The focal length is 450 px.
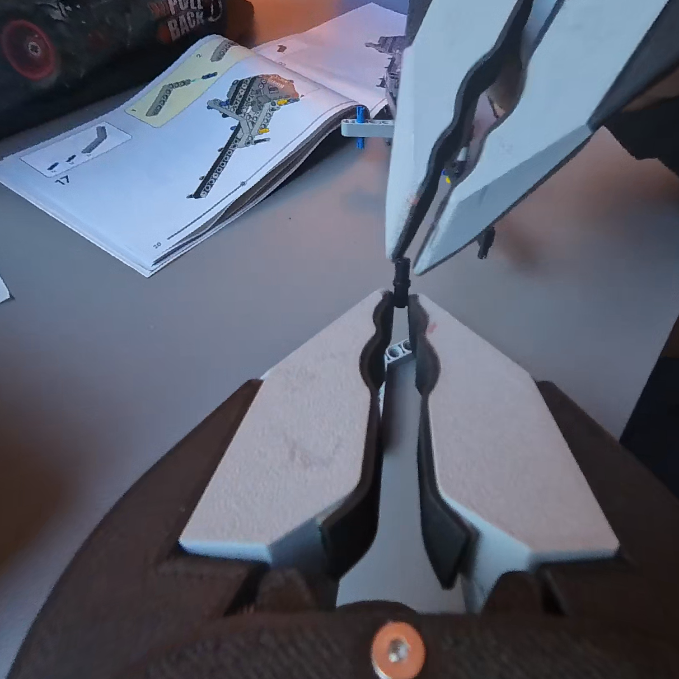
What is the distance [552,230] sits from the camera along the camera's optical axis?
0.264 metres

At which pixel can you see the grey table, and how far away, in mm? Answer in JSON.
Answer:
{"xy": [157, 353], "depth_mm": 210}

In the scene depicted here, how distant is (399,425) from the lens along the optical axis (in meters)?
0.190

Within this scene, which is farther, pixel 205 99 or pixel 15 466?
pixel 205 99

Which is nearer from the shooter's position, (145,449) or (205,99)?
(145,449)

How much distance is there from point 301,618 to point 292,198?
0.251m

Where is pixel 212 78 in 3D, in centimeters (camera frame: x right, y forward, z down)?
(-8.1, 31.7, -17.5)

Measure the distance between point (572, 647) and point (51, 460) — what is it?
0.616ft

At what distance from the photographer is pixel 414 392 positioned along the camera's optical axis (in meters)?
0.199

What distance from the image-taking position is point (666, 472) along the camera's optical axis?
23.3 cm

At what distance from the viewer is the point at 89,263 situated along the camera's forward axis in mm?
241

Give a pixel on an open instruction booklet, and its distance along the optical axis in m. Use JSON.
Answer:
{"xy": [214, 149], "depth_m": 0.286}

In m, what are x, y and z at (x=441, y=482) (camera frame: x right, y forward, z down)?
(0.017, 0.072, 0.023)

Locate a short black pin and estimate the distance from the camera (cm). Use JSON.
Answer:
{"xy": [401, 277], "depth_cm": 14.4}

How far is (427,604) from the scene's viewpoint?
15.1 centimetres

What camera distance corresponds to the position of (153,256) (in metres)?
0.240

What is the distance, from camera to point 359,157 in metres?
0.302

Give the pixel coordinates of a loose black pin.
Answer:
[485, 246]

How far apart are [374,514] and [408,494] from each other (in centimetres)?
10.0

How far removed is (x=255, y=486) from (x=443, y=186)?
0.825 feet
